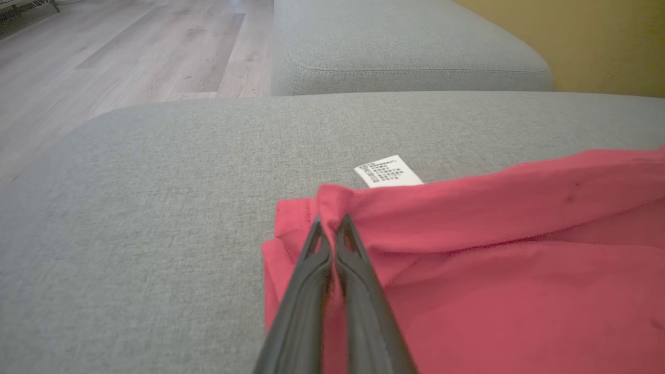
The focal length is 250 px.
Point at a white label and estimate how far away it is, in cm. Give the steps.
Location: (389, 171)
Edges: (356, 173), (411, 169)
Span in the image = √((411 − 356)² + (173 − 169)²) = 55 px
True span ≈ 4.0 cm
Distance = focal length × true span / span in the image = 250 × 4.0 / 55 = 18.2 cm
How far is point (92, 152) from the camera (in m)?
0.20
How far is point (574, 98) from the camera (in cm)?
28.8
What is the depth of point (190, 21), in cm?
166.3
